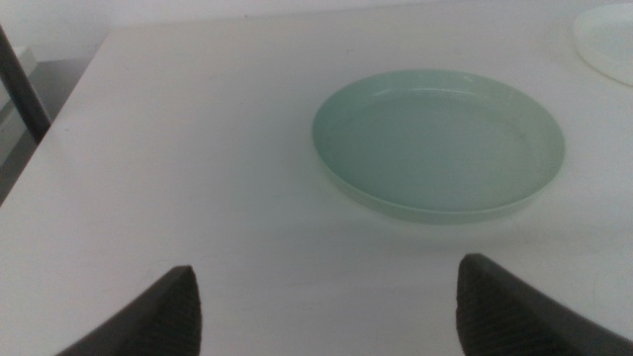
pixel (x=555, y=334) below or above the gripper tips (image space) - Below
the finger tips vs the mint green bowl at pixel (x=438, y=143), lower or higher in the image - Lower
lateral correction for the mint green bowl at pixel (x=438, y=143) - Right
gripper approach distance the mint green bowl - 0.25 m
